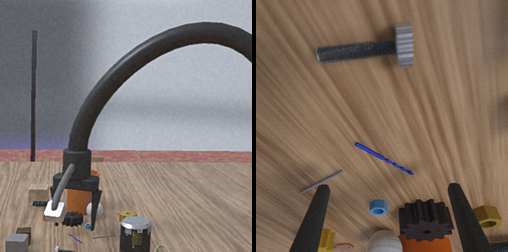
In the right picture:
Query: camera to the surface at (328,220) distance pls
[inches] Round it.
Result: ~9 inches
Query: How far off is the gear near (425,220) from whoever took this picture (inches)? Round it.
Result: ~7 inches
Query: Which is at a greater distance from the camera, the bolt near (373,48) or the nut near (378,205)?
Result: the nut
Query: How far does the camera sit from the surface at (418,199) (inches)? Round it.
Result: ~7 inches
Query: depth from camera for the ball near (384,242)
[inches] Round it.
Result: ~8 inches
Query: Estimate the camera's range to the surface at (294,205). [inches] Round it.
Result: ~8 inches
